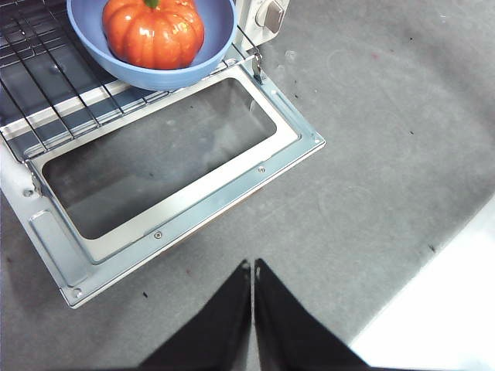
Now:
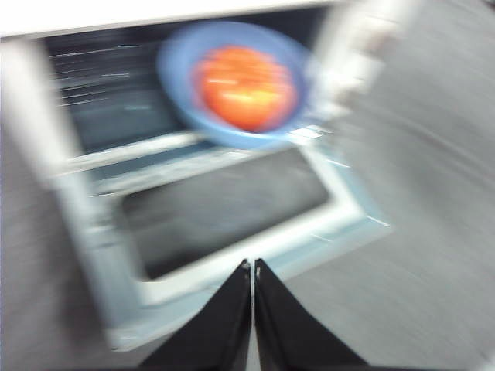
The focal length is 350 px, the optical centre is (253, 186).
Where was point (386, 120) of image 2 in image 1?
[318, 36]
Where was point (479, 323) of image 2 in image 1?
[420, 217]
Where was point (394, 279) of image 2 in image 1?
[338, 192]
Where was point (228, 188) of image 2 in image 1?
[163, 134]
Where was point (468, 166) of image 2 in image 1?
[403, 71]
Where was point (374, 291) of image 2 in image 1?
[320, 206]
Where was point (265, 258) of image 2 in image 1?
[211, 195]
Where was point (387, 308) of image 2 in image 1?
[333, 220]
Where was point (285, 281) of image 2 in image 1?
[234, 213]
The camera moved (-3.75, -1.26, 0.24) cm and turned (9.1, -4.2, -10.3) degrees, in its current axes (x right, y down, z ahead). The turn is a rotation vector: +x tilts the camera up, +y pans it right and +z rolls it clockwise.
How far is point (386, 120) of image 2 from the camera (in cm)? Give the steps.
Match in image 1: (318, 36)
Lens distortion: small
With the camera's turn undone = (318, 36) rotated by (-9.1, 4.2, 10.3) degrees = (361, 111)
Disparity in x = 361 − 386 = -25 px
Pixels from centre = 361 − 253 = 108 px
Depth = (focal length × move right − pixels from centre × move ahead) / disparity = (350 × (-3.75) − 108 × 0.24) / (-25) = (-1312.5 − 25.92) / (-25) = -1338.42 / (-25) = 53.5 cm
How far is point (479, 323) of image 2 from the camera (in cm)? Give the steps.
Match in image 1: (420, 217)
Lens distortion: small
With the camera's turn undone = (420, 217) rotated by (-9.1, 4.2, 10.3) degrees = (445, 311)
Disparity in x = 445 − 479 = -34 px
Pixels from centre = 445 − 253 = 192 px
Depth = (focal length × move right − pixels from centre × move ahead) / disparity = (350 × (-3.75) − 192 × 0.24) / (-34) = (-1312.5 − 46.08) / (-34) = -1358.58 / (-34) = 40.0 cm
